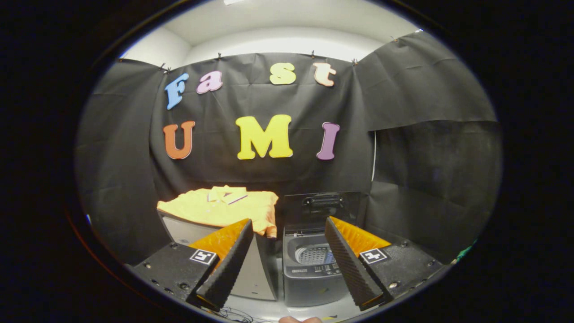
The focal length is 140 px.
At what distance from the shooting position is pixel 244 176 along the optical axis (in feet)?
3.08

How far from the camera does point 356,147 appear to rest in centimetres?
95.1

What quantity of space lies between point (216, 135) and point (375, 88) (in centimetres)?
114.8

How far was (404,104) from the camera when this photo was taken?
0.52m

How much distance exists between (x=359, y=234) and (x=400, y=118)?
804mm

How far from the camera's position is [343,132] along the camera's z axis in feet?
3.13

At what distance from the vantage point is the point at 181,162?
2.789 ft

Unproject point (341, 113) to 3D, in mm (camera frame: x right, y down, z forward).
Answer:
(361, -409, 936)

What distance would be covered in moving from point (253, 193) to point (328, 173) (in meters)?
0.60

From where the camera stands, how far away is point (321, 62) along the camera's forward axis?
2.814 feet

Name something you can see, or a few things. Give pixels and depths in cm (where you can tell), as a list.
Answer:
- small grey top-loading washing machine (310, 273)
- pale box-like stand (188, 231)
- perforated drum (315, 255)
- yellow polo shirt (224, 207): 41.2 cm

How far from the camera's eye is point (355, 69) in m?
0.85

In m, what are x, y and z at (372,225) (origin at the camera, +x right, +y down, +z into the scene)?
(0.636, 0.560, 0.896)

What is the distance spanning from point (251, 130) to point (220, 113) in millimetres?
271

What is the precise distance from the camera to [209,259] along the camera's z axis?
0.187 feet
